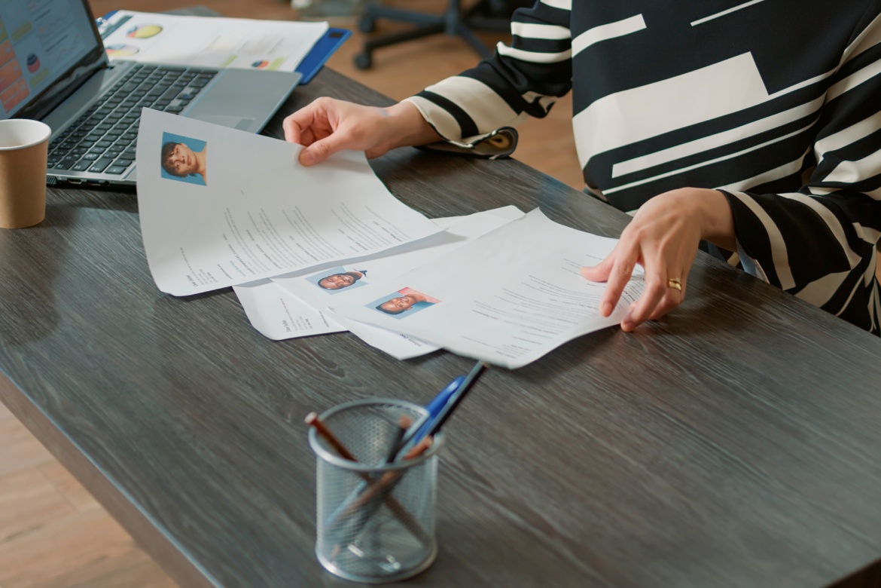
The span of the printed resume page at x=498, y=294 along its longest direction is 0.3 metres.
Seen from the camera, the photo of man on document at x=403, y=302 lies at a depth of 1.3 metres.
From the camera's viewpoint, the farther of the blue clipboard at x=303, y=65 and the printed resume page at x=498, y=294 is the blue clipboard.
